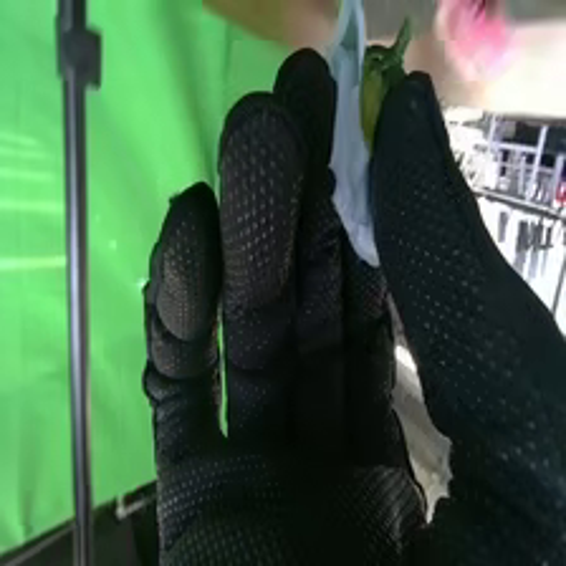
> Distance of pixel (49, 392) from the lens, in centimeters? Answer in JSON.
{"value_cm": 95.3}
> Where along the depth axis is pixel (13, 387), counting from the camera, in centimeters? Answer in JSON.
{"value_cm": 88.6}
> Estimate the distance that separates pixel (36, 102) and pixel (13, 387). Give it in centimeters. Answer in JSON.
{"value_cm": 50.1}
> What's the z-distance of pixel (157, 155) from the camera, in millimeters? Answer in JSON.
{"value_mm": 1076}
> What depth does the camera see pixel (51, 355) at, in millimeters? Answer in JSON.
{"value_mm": 944}
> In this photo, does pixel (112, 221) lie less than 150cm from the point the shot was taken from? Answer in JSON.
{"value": true}
